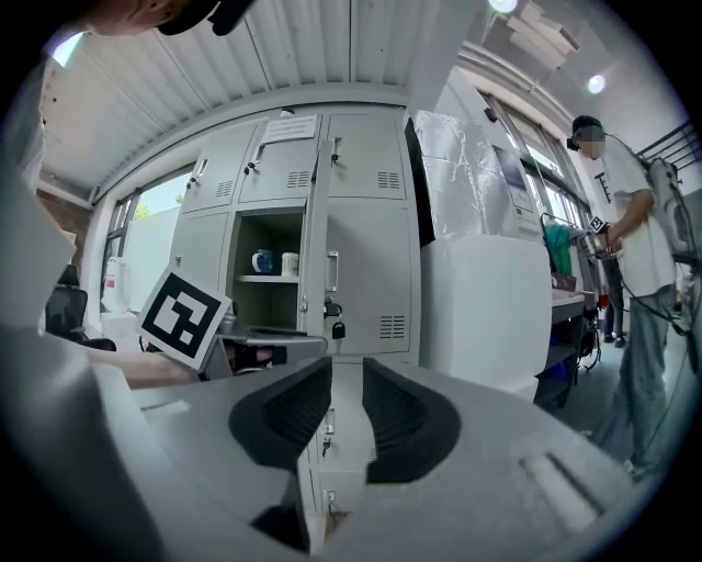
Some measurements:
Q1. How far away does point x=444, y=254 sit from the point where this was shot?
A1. ~43.1 cm.

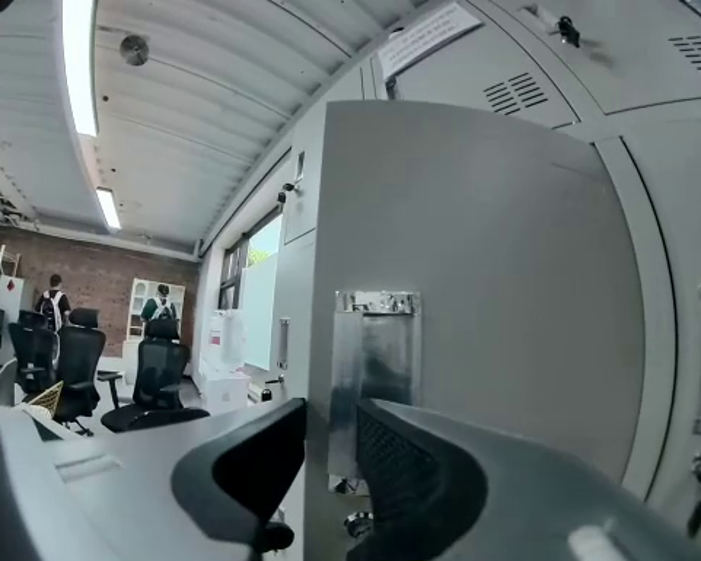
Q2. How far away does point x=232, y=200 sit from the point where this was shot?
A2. ~251.2 cm.

